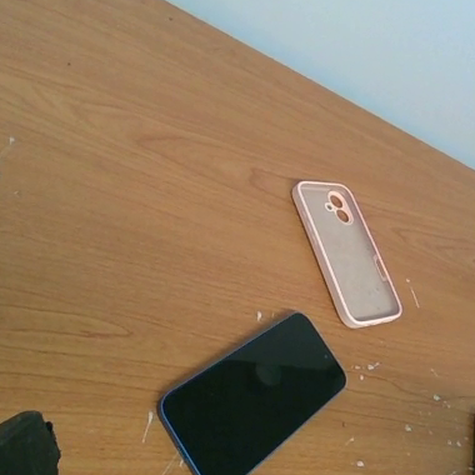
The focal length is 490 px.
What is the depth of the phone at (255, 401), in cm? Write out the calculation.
Real span ~ 6.9 cm
Edge pixels: (225, 357), (282, 442)
Span in the image = sqrt((282 - 225)**2 + (442 - 357)**2) = 102 px
Distance from the camera = focal length * real span / span in the image = 490 * 6.9 / 102 = 33.1 cm
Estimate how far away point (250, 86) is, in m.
0.52
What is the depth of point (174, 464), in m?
0.29
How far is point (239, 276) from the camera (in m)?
0.39
